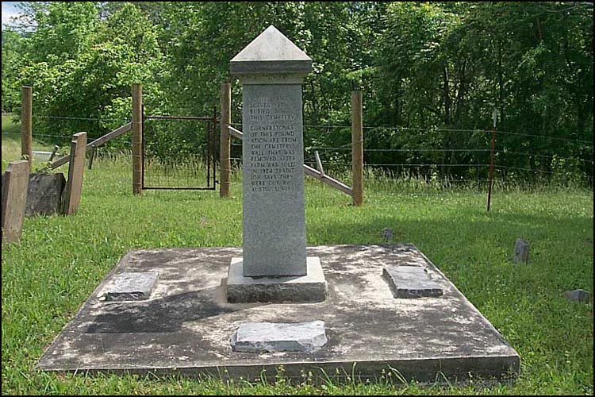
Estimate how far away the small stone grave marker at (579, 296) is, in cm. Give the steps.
Opposite edges: (564, 294), (590, 296)
Actual size across the line of sight ~ 20.9 cm
Size in the image = sqrt((590 - 564)**2 + (296 - 294)**2) = 26 px
Focal length ~ 740 px
Distance = focal length * actual size / size in the image = 740 * 20.9 / 26 = 594.8 cm
